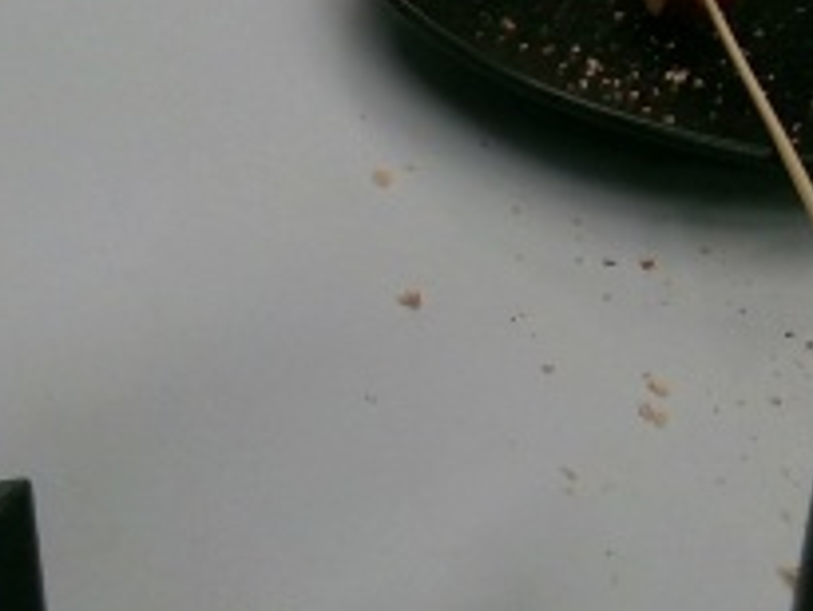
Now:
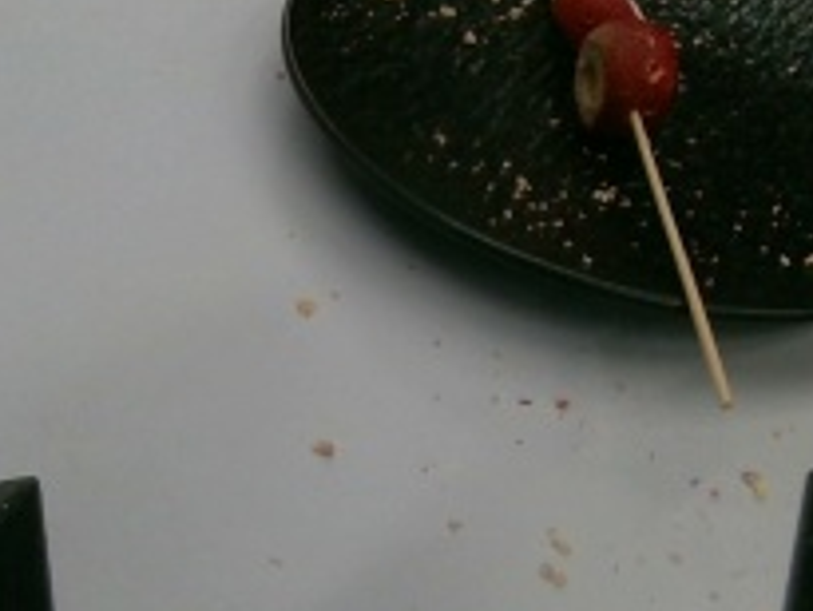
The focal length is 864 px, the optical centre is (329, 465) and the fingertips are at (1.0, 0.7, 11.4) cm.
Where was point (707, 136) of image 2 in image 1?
[775, 30]
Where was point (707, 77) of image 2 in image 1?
out of view
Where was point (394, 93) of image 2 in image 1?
out of view
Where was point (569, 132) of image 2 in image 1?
[635, 23]
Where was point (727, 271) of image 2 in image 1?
[811, 135]
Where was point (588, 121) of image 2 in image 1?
[656, 7]
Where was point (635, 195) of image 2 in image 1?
[707, 76]
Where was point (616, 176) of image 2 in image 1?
[686, 61]
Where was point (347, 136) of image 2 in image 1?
[421, 10]
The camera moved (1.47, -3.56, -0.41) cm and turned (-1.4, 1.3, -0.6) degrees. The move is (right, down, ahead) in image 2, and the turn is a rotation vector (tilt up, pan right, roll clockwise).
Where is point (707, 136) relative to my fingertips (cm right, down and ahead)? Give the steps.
Match in image 1: (775, 30)
Lens distortion: small
Without the rotation = (775, 30) rotated by (1.4, -1.3, 0.6) degrees = (760, 13)
Parallax in y = 13 - 136 = -123 px
Pixels from centre = 13 - 465 = -452 px
Depth = (focal length * move down - pixels from centre * move ahead) / parallax = (864 * (-3.56) - (-452) * (-0.41)) / (-123) = (-3075.84 - 185.32) / (-123) = -3261.16 / (-123) = 26.5 cm
Right of the camera: about 11.7 cm
Down from the camera: about -10.2 cm
From the fingertips = (right, down, depth) - fingertips = (11.7, -10.2, 26.5) - (1.0, 0.7, 11.4) = (10.7, -10.9, 15.1) cm
Between the fingers? no
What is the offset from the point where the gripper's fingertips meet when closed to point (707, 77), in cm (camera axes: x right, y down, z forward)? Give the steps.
Match in image 1: out of view, so can't triangulate
Depth: about 27.8 cm
Right of the camera: about 12.3 cm
Down from the camera: about -12.6 cm
From the fingertips = (right, down, depth) - fingertips = (12.3, -12.6, 27.8) - (1.0, 0.7, 11.4) = (11.3, -13.3, 16.4) cm
Between the fingers? no
